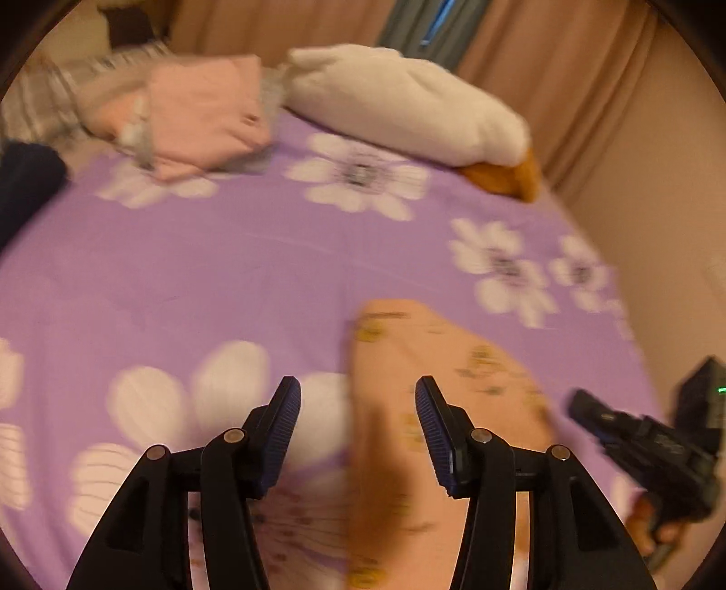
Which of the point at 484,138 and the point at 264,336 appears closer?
the point at 264,336

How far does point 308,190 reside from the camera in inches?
15.50

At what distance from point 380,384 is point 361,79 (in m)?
0.482

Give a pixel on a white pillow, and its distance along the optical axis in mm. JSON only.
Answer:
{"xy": [409, 105], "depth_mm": 383}

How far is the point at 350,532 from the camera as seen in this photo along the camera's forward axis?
140 millimetres

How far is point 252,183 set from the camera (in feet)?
1.203

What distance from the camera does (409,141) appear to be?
1.449 ft

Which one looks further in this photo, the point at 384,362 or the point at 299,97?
the point at 299,97

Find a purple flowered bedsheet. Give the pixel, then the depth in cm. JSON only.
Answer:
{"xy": [272, 272], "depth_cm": 26.8}

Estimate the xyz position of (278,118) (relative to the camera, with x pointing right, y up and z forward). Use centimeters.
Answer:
(-15.1, 34.0, 39.0)

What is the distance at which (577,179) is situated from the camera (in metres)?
1.085

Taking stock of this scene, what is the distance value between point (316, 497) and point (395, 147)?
0.537 metres

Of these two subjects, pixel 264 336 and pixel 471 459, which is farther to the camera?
pixel 264 336

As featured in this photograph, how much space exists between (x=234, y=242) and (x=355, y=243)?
14.8 centimetres

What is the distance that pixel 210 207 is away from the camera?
0.303m

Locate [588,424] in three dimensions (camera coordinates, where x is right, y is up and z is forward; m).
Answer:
(0.174, -0.087, 0.152)

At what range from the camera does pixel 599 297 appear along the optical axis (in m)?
0.578

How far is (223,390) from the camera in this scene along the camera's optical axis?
180 millimetres

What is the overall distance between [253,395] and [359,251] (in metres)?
0.214
